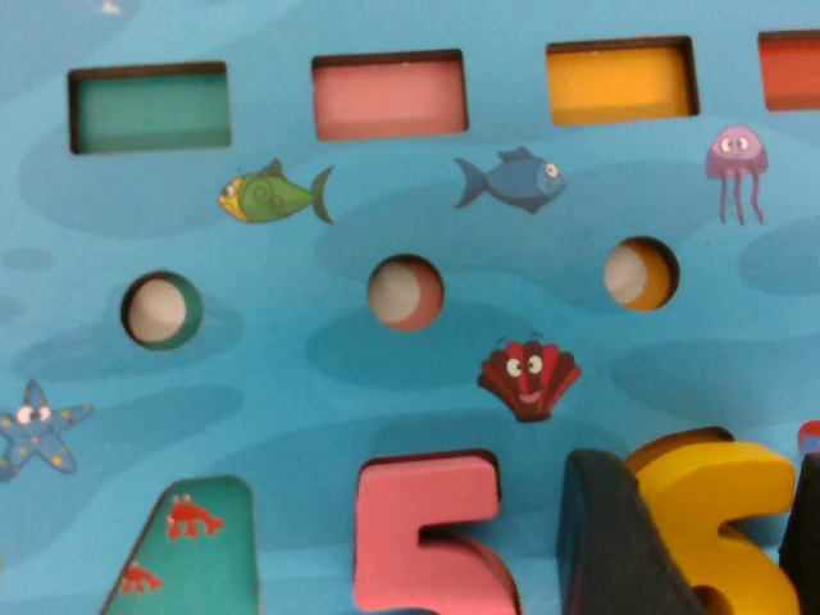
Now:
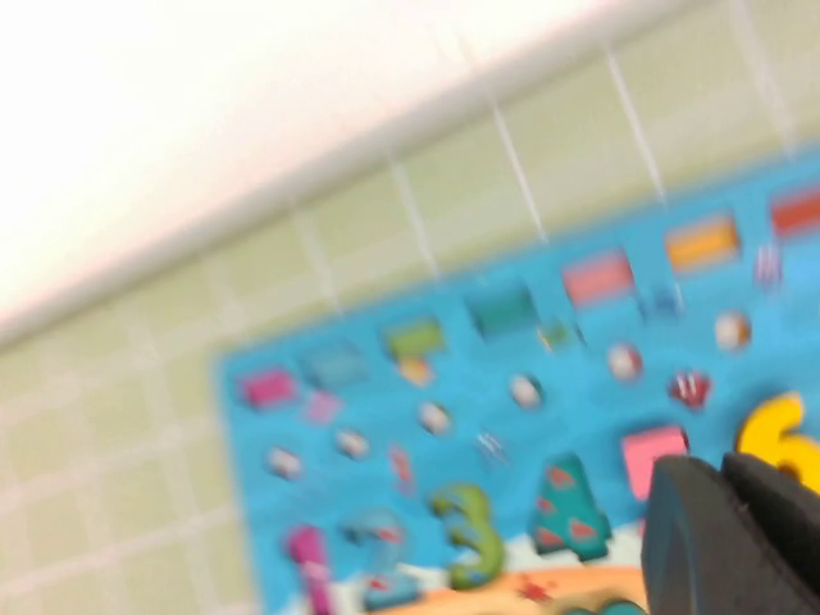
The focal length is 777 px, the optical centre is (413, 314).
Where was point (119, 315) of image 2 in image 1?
out of view
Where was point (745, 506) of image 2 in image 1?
on the gripper
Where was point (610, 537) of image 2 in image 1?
out of view
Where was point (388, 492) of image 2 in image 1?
out of view
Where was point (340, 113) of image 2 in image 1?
out of view
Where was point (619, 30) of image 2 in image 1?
out of view
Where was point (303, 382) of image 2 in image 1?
out of view
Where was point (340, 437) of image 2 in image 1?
out of view
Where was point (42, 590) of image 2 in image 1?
out of view
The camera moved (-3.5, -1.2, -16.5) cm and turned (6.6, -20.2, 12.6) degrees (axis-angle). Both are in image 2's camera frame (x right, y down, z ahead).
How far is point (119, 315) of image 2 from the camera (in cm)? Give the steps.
Same point in image 1: out of view, so can't triangulate
Depth ≈ 38.5 cm
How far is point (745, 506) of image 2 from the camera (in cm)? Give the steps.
Same point in image 1: it moves with the camera, so can't triangulate
Depth ≈ 9.7 cm
